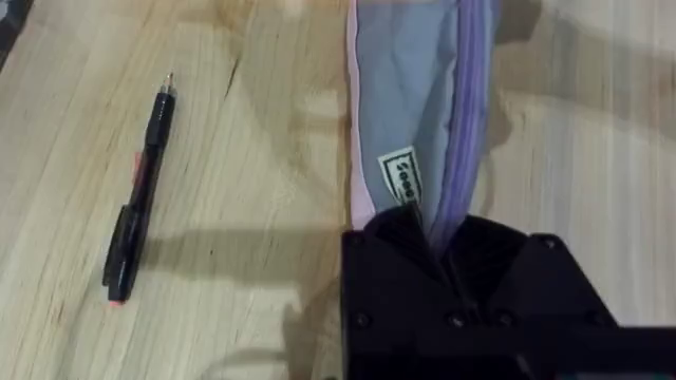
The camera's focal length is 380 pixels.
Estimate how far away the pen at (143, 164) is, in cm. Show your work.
Physical size ≈ 14.1 cm
Edge pixels: (112, 303), (163, 81)
Apparent size = sqrt((163 - 112)^2 + (303 - 81)^2) = 228 px
Distance from the camera = focal length * physical size / apparent size = 380 * 14.1 / 228 = 23.5 cm
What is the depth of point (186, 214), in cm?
23.7
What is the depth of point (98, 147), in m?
0.239
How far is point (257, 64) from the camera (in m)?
0.266
